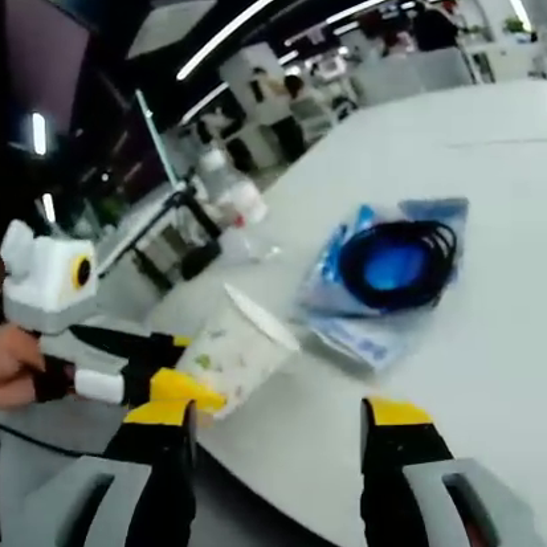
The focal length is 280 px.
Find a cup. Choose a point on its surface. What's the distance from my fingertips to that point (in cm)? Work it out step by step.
Where the fingertips would meet: at (292, 389), depth ≈ 12.8 cm
Cup: at (243, 345), depth ≈ 17.0 cm
Forward = object depth − fingertip depth = 17.0 − 12.8 = 4.2 cm
Right of the fingertips ≈ -2.8 cm
Down from the fingertips ≈ -1.2 cm
Total distance = √(forward² + right² + down²) = √(4.2² + (-2.8)² + (-1.2)²) = 5.2 cm
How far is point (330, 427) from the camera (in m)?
0.19
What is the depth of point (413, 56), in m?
1.68
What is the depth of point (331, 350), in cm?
24.4
